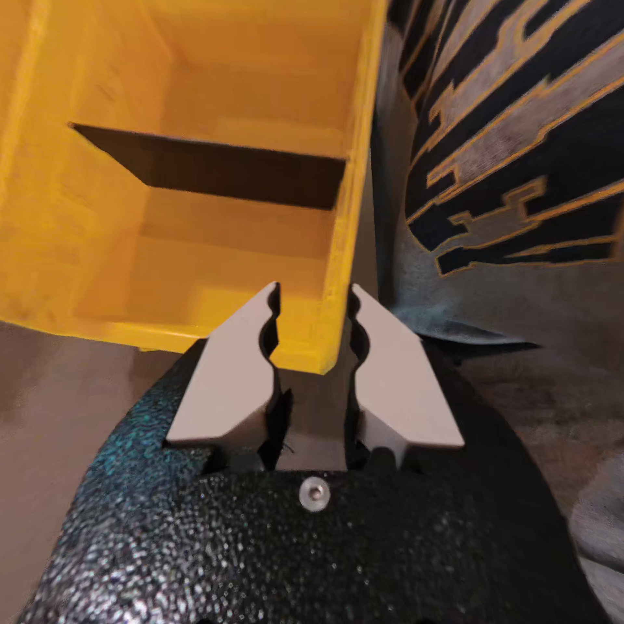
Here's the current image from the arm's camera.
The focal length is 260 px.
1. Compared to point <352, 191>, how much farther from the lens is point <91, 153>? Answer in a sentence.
The depth gap between point <352, 191> and the farther point <91, 153> is 44 millimeters.
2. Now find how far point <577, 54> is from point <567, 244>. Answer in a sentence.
The estimated distance from point <577, 54> to point <567, 244> is 77 millimeters.
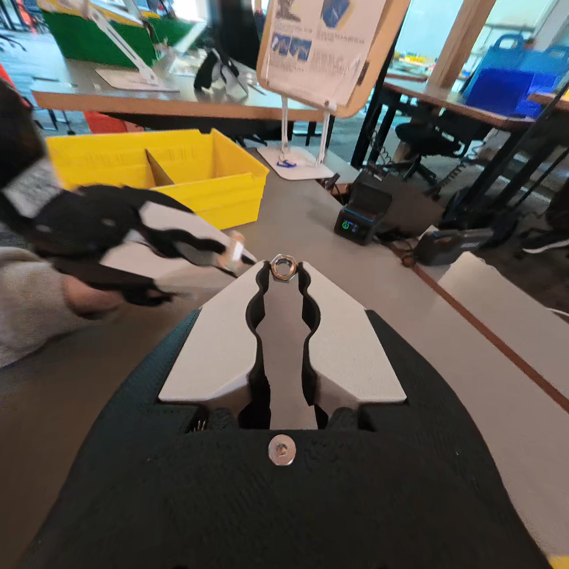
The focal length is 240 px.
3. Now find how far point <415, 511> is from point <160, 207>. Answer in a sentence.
The estimated distance from point <415, 511> to point <160, 207> is 228 millimeters.
